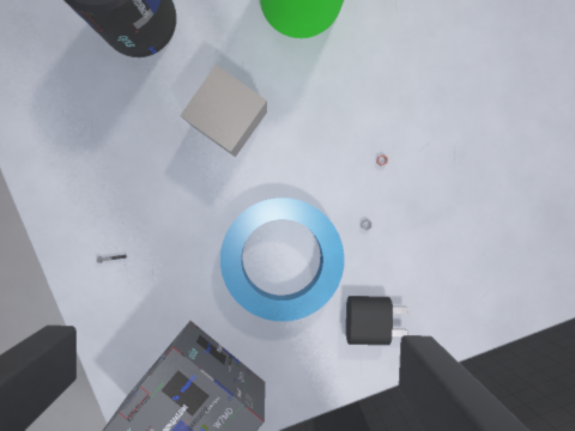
Prompt: Which is further into the scene, the point at 143,10 or the point at 534,229?
Response: The point at 534,229.

Prompt: Can you tell how far the point at 42,18 is from the camera? Roughly is fine. Don't use digits.
Response: Four hundred eleven millimetres.

Prompt: what's the real distance the cube at 225,110 to the box at 193,390
Roughly is fine. Don't use digits.
Response: Two hundred thirty-three millimetres.

Prompt: Which is closer: the box at 193,390, the bolt at 110,258?
Response: The box.

Prompt: Estimate how far from the lens the cube at 225,110 is. Roughly is fine. Don't use digits.
Response: Three hundred seventy millimetres.

Prompt: How far back from the lens is the point at 321,126? Roughly is fine. Don't use digits.
Response: Four hundred twenty-seven millimetres.

